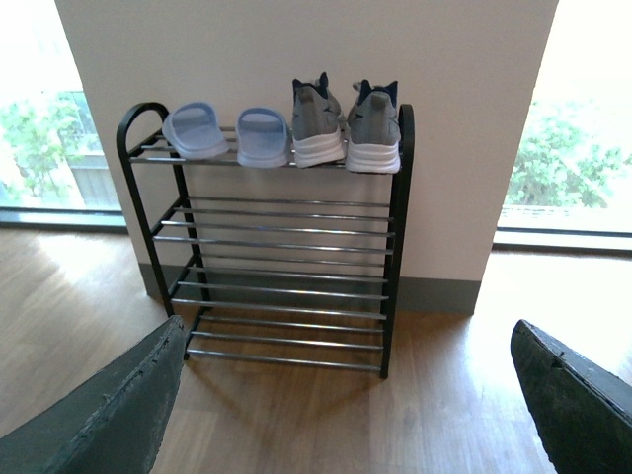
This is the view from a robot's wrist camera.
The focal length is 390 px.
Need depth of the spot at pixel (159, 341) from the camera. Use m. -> Approximately 0.086 meters.
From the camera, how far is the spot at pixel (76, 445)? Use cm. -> Somewhere near 6.0 centimeters.
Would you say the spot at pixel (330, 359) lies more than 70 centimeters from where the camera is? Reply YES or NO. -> YES
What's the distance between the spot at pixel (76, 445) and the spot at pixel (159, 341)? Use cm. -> Around 2.8 centimeters, point to point.
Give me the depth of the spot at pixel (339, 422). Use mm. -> It's 810 millimeters away.
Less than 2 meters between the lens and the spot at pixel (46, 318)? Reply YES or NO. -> YES
